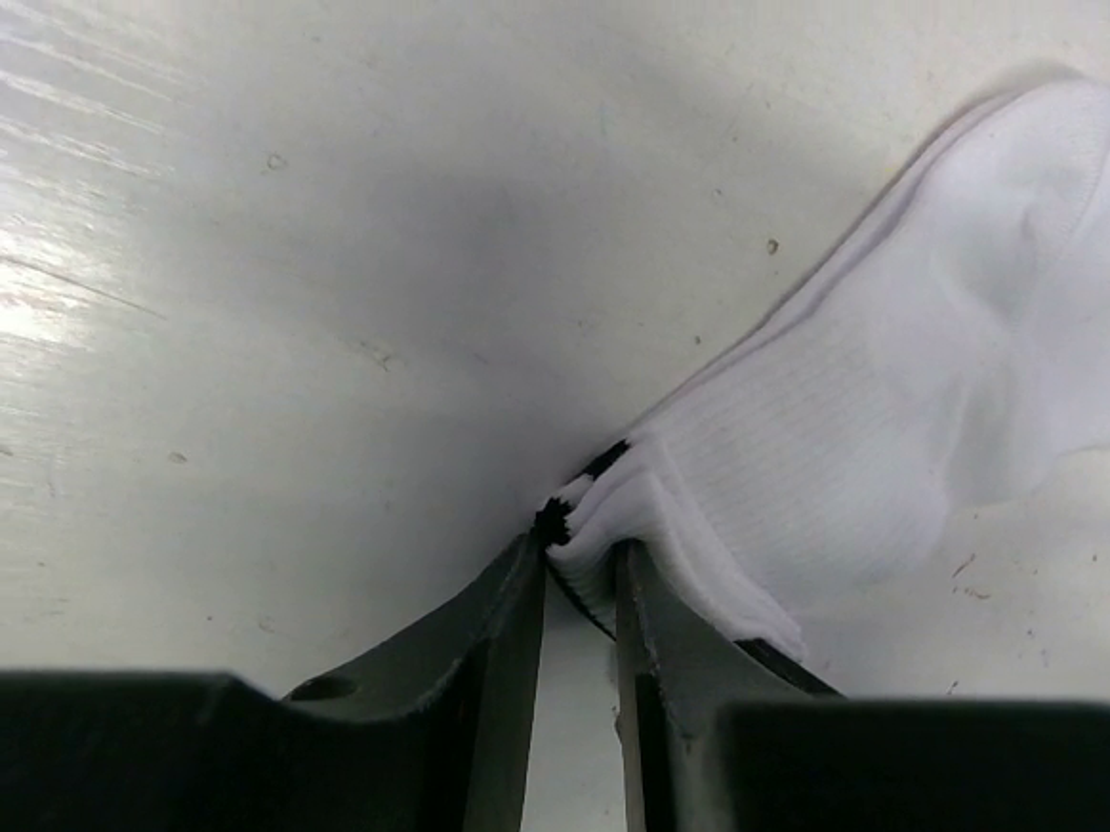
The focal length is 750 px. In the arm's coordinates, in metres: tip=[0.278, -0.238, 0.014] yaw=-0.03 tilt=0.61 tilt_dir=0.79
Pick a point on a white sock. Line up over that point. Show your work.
White sock: pixel (1015, 315)
Where the gripper would land: (574, 546)
Offset right in the picture ≈ 0.115 m
Offset up in the picture ≈ 0.036 m
Picture right, in the arm's axes = (cos(yaw), sin(yaw)) = (cos(-0.03), sin(-0.03)) = (1.000, -0.030)
Picture up, in the arm's axes = (-sin(yaw), cos(yaw)) = (0.030, 1.000)
Move = offset right * picture right + offset up * picture up = 0.115 * (1.000, -0.030) + 0.036 * (0.030, 1.000) = (0.116, 0.033) m
Target = tip + move = (0.278, -0.238) + (0.116, 0.033) = (0.394, -0.205) m
Length of the move = sqrt(0.116^2 + 0.033^2) = 0.121 m
Lined up to begin with (within 0.02 m)? 0.121 >= 0.02, so no
